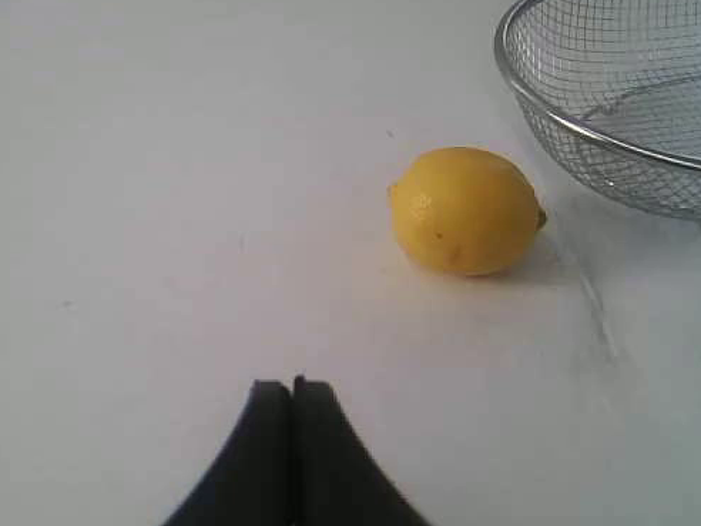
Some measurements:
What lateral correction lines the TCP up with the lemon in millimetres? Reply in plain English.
Best guess: 72 mm to the right.

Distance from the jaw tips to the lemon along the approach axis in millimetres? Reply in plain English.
165 mm or so.

